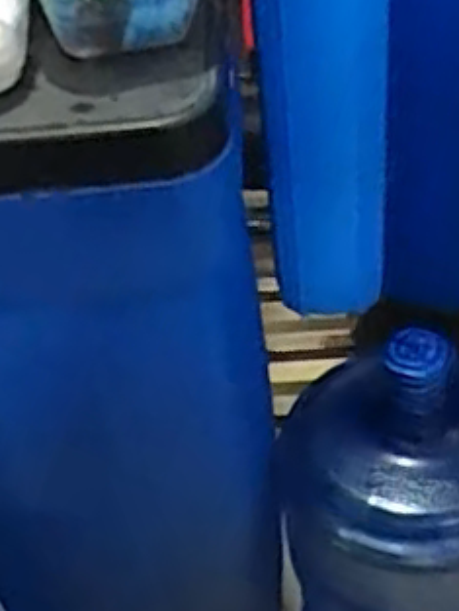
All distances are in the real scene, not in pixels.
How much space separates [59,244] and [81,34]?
0.132 meters

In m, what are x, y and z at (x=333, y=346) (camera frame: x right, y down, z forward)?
(0.138, 0.054, 1.476)

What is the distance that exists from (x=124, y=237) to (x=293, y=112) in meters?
0.276

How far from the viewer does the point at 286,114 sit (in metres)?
0.921

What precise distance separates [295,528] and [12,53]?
50.7cm

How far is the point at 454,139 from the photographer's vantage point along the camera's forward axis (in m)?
1.603

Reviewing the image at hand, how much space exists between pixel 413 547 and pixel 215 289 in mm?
306

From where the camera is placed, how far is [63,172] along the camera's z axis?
677 millimetres

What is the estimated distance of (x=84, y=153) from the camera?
0.671 m

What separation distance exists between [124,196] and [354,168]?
0.309 meters

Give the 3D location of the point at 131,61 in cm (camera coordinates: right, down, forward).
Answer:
(-6.1, -15.3, 69.7)

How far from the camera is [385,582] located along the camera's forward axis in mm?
954

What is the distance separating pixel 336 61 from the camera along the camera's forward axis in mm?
871

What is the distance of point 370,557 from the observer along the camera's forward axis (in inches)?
37.08

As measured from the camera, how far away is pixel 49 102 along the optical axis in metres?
0.679

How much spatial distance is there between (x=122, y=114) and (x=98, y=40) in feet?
0.186

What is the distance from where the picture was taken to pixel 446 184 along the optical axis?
1.621m

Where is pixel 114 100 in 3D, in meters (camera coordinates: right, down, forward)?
(-0.070, -0.125, 0.679)
